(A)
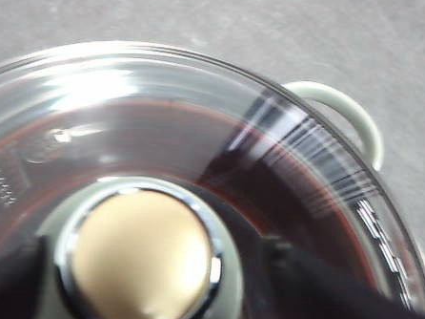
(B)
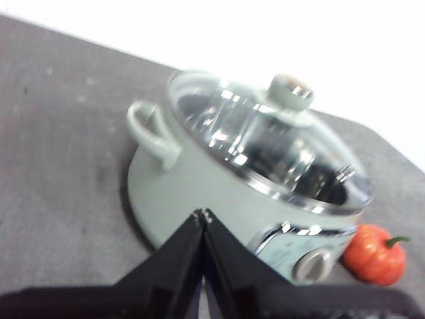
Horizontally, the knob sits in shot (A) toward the left.
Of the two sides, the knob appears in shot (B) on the right.
